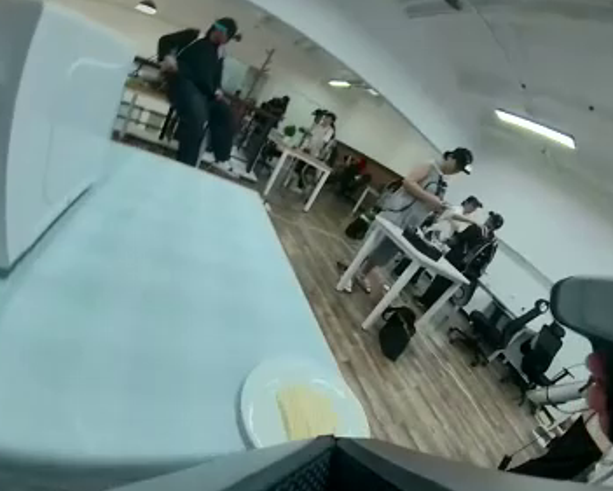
Q1. Of the two, the spot at pixel (x=461, y=399) and the spot at pixel (x=103, y=222), which is closest to the camera?
A1. spot at pixel (x=103, y=222)

Q2. Checking: how far is the spot at pixel (x=392, y=217) from my camera right now? (Unit: m) Round it. Just the number.
A2. 2.2

Q3. Say the depth of the spot at pixel (x=535, y=294). (Unit: m) Round it. Just the number.
A3. 3.3

Q4. Estimate how far from the lens the spot at pixel (x=530, y=374) is. (Unit: m) Round it. Just the number.
A4. 2.7

Q5. Do you think the spot at pixel (x=502, y=413) or the spot at pixel (x=533, y=193) is closer to the camera?
A5. spot at pixel (x=502, y=413)

